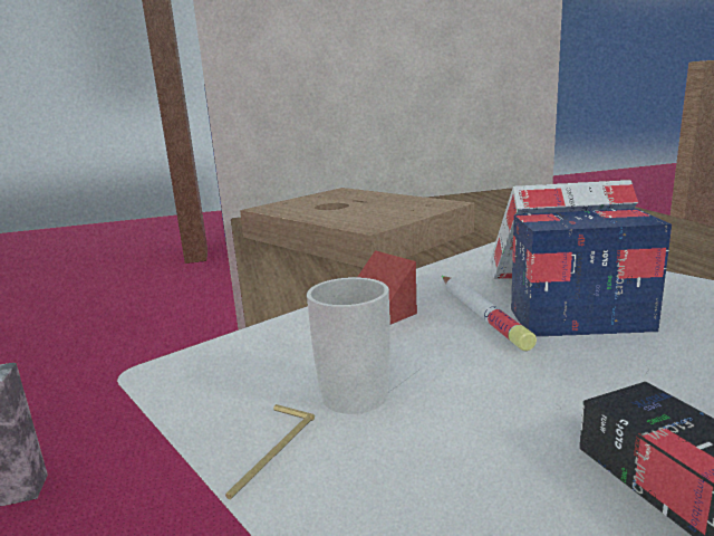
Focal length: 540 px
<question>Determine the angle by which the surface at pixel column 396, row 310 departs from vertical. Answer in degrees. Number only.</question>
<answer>0</answer>
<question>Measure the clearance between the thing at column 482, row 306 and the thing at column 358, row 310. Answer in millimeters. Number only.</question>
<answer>90</answer>
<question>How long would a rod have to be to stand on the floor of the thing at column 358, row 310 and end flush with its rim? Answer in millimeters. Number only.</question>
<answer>54</answer>
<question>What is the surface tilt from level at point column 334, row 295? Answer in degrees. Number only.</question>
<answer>90</answer>
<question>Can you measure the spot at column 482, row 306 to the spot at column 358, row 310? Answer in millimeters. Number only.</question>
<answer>150</answer>
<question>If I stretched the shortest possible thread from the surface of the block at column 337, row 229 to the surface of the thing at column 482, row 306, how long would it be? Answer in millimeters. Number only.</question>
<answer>74</answer>
